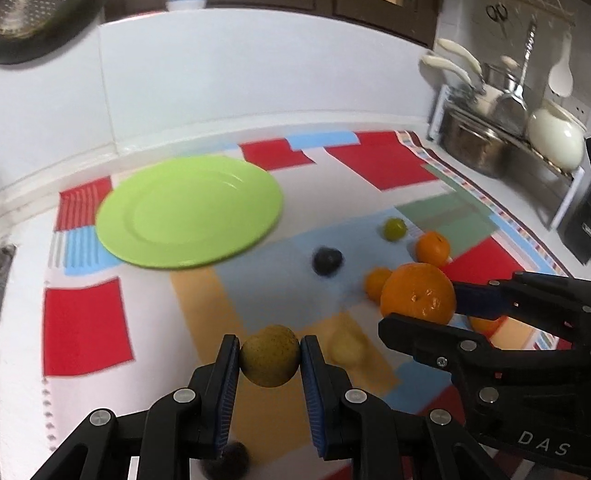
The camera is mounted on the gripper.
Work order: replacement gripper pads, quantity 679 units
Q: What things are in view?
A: A green plate, several round fruits, a patterned cloth, black grippers, and pots and utensils on a rack.
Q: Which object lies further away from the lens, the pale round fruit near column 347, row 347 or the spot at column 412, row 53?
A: The spot at column 412, row 53 is further away.
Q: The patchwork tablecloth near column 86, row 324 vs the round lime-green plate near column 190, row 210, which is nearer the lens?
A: The patchwork tablecloth, I think.
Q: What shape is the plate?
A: Round
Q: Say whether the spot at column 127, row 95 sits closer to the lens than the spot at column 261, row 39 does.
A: yes
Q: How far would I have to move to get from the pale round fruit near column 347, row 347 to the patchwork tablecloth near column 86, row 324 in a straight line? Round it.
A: It comes to 8 inches.
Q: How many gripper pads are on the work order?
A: 679 units
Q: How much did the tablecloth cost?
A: Can't tell from the photo
